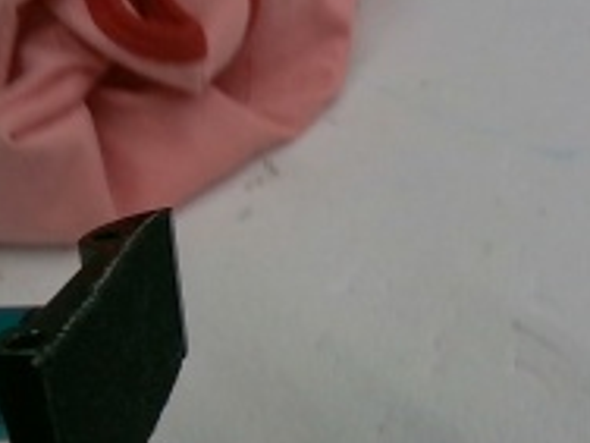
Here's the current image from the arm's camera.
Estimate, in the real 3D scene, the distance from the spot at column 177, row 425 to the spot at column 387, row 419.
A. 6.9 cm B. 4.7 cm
B
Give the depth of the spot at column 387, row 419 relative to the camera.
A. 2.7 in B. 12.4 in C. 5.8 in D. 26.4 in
C
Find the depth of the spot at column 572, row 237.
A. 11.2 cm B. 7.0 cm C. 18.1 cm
C
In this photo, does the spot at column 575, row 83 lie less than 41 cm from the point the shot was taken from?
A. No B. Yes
B
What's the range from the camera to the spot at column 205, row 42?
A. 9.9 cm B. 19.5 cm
B
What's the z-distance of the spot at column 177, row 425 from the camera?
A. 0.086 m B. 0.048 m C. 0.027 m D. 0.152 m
D
